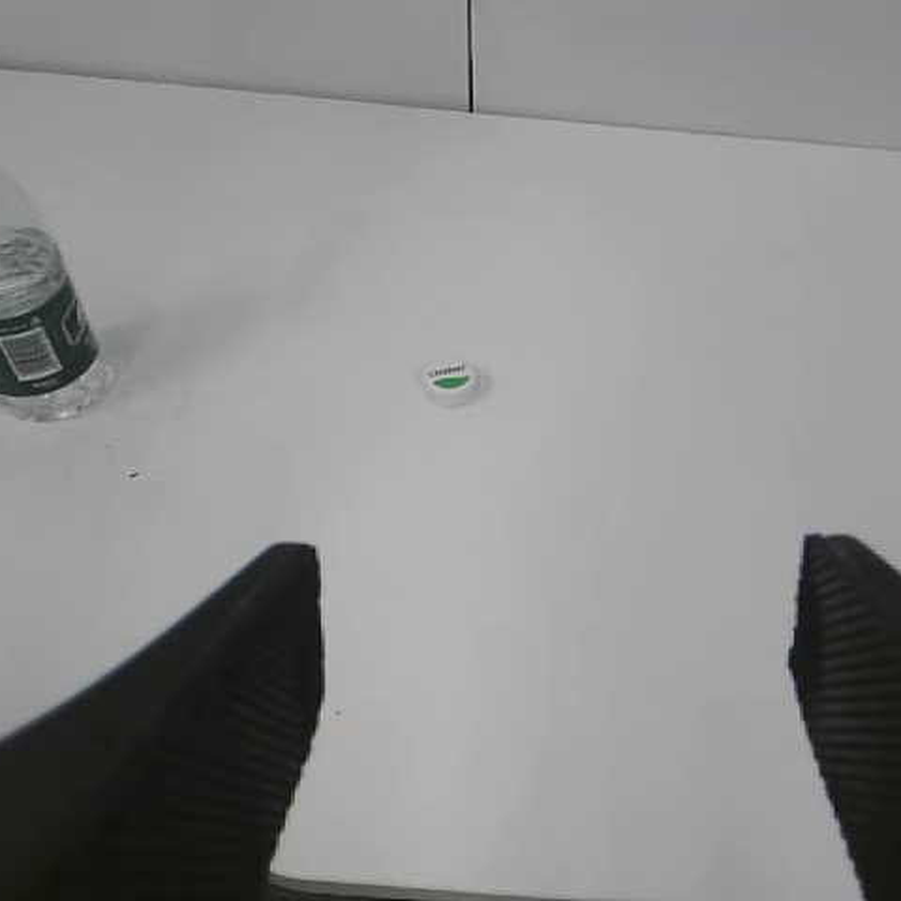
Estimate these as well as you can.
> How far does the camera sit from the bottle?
Somewhere near 46.2 cm.
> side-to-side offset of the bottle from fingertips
Approximately 25.8 cm left.
